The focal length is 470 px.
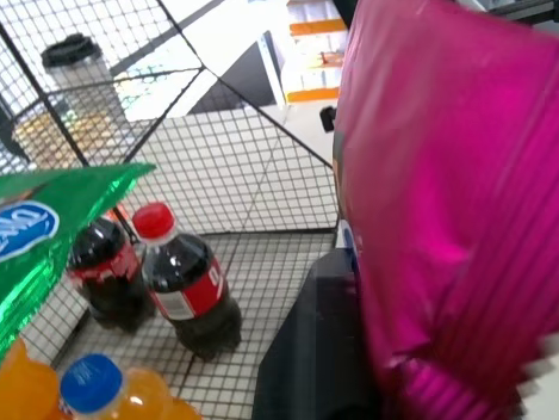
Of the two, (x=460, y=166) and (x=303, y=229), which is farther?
(x=303, y=229)

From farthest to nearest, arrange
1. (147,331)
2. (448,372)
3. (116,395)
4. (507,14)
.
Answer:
1. (147,331)
2. (116,395)
3. (507,14)
4. (448,372)

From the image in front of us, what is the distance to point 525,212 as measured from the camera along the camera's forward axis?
0.155ft

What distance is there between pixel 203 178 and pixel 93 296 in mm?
272

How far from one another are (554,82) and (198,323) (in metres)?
0.36

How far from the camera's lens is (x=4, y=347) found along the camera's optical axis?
184mm

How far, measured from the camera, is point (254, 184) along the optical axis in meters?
0.62

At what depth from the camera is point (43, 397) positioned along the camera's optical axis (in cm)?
34.1

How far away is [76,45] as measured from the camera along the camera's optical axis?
73.6cm

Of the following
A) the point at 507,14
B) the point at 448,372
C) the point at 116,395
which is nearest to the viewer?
the point at 448,372

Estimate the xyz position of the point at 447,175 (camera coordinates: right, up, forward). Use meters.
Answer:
(0.023, 0.005, 0.062)

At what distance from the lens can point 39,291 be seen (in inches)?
8.02

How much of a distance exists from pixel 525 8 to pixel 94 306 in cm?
39.7

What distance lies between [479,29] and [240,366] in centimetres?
38.3

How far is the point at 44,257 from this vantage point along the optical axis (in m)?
0.22

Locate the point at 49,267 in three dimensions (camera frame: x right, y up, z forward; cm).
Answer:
(-10.1, -2.6, 21.2)

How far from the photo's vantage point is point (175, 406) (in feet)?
0.94

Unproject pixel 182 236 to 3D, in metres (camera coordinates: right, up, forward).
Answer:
(-0.074, -0.021, 0.368)

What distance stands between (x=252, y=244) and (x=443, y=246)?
46.7 cm

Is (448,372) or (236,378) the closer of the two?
(448,372)

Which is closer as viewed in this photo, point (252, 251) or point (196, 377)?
point (196, 377)

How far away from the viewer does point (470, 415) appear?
55mm

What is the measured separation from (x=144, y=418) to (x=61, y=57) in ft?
2.03
